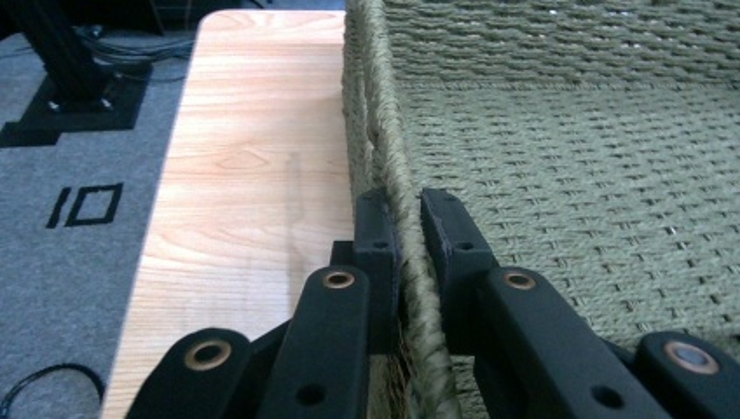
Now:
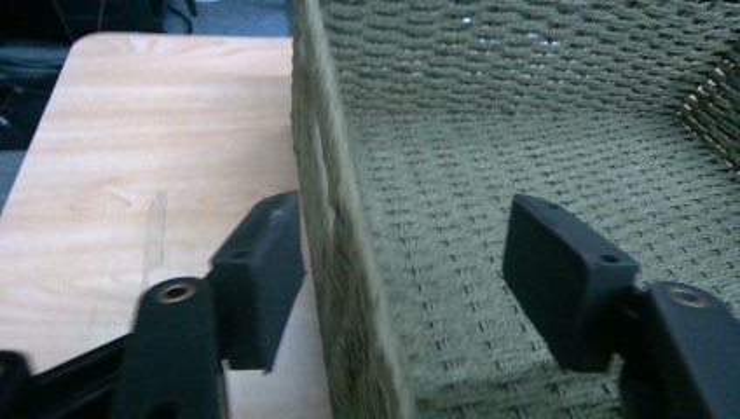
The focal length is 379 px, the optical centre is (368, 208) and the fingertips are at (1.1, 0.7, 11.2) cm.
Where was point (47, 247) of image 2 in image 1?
[203, 199]
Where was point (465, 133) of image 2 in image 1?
[522, 102]
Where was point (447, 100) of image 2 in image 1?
[505, 66]
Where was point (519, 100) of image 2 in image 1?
[586, 67]
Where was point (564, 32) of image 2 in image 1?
out of view
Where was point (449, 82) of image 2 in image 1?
[508, 46]
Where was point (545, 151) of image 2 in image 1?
[613, 122]
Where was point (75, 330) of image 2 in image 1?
[236, 272]
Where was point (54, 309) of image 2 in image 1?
[217, 253]
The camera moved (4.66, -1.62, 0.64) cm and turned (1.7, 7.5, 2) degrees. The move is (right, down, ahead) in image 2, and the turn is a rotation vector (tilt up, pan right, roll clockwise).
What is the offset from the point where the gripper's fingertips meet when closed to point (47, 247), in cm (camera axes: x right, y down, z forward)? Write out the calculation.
Match in image 1: (203, 199)
Lens distortion: small
With the camera's turn undone = (203, 199) rotated by (-1.7, -7.5, -2) degrees = (140, 217)
Shift in x = 140 - 47 = 93 px
Pixels from centre = 140 - 368 = -228 px
Depth = (focal length × move right - pixels from centre × move ahead) / shift = (379 × 4.66 - (-228) × 0.64) / 93 = (1766.14 - (-145.92)) / 93 = 1912.06 / 93 = 20.6 cm
Right of the camera ≈ -17.6 cm
Down from the camera ≈ 2.1 cm
From the fingertips = (right, down, depth) - fingertips = (-17.6, 2.1, 20.6) - (1.1, 0.7, 11.2) = (-18.7, 1.4, 9.4) cm
Is that point where the fingertips would close? no
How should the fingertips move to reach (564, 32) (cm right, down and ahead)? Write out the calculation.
Match in image 1: out of view, so can't triangulate
Depth ≈ 28.5 cm
Right of the camera ≈ 14.9 cm
Down from the camera ≈ -13.4 cm
From the fingertips = (right, down, depth) - fingertips = (14.9, -13.4, 28.5) - (1.1, 0.7, 11.2) = (13.8, -14.1, 17.3) cm
Is that point where the fingertips would close? no
